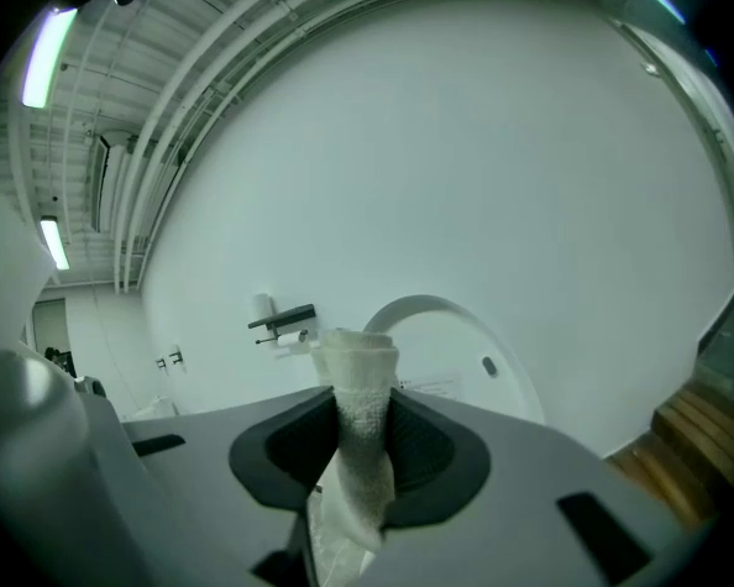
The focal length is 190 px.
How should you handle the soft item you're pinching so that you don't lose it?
Keep a steady, gentle squeeze on it and move smoothly so the fabric doesn't slip out or snag.
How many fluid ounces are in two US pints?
Two US pints contain 32 US fluid ounces.
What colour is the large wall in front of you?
The large wall is white, with a slight greenish tint in this view.
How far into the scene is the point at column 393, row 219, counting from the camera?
53.1 cm
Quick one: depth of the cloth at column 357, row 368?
9.4 cm
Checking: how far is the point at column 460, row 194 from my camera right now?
45.9 cm
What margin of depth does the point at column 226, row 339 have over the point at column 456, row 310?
52.7 cm
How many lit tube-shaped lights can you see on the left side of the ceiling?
There are two lit tube-shaped lights on the left side of the ceiling.
